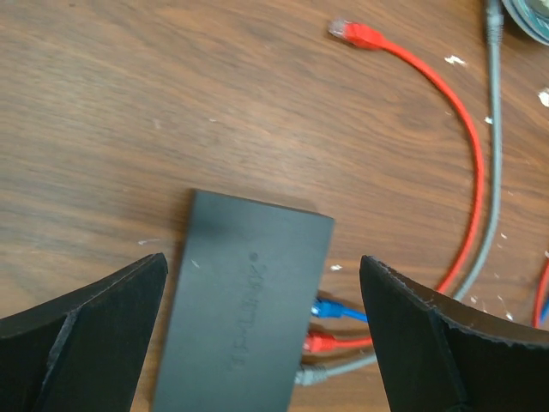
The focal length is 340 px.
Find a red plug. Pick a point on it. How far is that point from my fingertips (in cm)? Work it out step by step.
Where the fingertips would meet: at (261, 264), depth ~ 14.8 cm
Red plug: at (358, 34), depth ~ 24.1 cm
Ahead = object depth - fingertip depth = 24.1 - 14.8 = 9.3 cm
Right of the fingertips ~ 6.6 cm
Down from the fingertips ~ -15.1 cm
Distance = sqrt(ahead**2 + right**2 + down**2) = sqrt(9.3**2 + 6.6**2 + (-15.1)**2) = 18.9 cm
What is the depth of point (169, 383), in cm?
21.6
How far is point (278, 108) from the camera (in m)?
0.238
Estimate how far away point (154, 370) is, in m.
0.235
